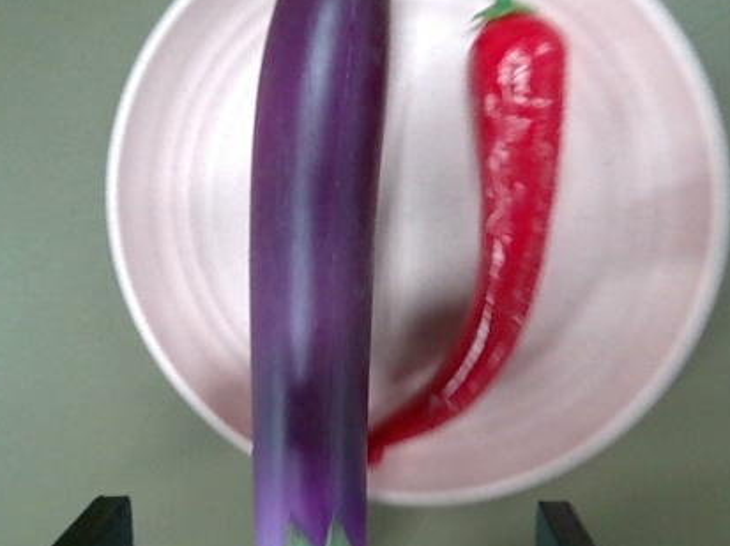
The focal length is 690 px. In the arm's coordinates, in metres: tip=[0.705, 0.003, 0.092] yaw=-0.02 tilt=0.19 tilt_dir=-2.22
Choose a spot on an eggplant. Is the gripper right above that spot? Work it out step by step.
Eggplant: at (317, 283)
Where the gripper would land: (364, 419)
Gap right in the image: about -0.013 m
Gap up in the image: about 0.044 m
Image right, in the arm's axes = (cos(yaw), sin(yaw)) = (cos(-0.02), sin(-0.02)) = (1.000, -0.020)
Image up, in the arm's axes = (-sin(yaw), cos(yaw)) = (0.020, 1.000)
Move = gap right * image right + gap up * image up = -0.013 * (1.000, -0.020) + 0.044 * (0.020, 1.000) = (-0.012, 0.044) m
Goal = tip + move = (0.705, 0.003) + (-0.012, 0.044) = (0.693, 0.047) m
Length of the move = sqrt((-0.012)^2 + 0.044^2) = 0.046 m
Lined up (within 0.02 m)? 0.046 >= 0.02, so no
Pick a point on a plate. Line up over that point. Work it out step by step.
Plate: at (638, 161)
Where the gripper would land: (364, 419)
Gap right in the image: about 0.087 m
Gap up in the image: about 0.075 m
Image right, in the arm's axes = (cos(yaw), sin(yaw)) = (cos(-0.02), sin(-0.02)) = (1.000, -0.020)
Image up, in the arm's axes = (-sin(yaw), cos(yaw)) = (0.020, 1.000)
Move = gap right * image right + gap up * image up = 0.087 * (1.000, -0.020) + 0.075 * (0.020, 1.000) = (0.088, 0.073) m
Goal = tip + move = (0.705, 0.003) + (0.088, 0.073) = (0.793, 0.076) m
Length of the move = sqrt(0.088^2 + 0.073^2) = 0.114 m
Already lined up (within 0.02 m)? 0.114 >= 0.02, so no
